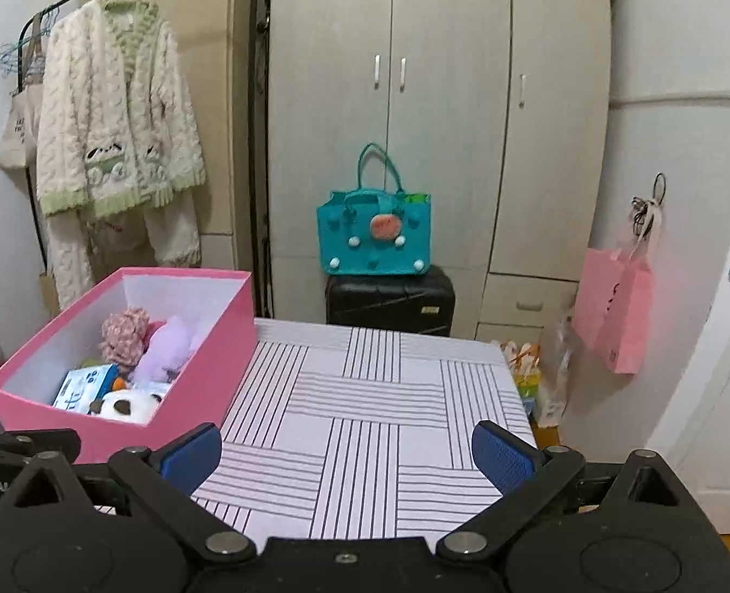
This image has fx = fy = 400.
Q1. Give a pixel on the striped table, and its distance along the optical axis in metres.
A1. (x=378, y=421), 0.42 metres

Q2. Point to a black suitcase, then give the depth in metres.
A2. (x=389, y=298), 1.06 metres

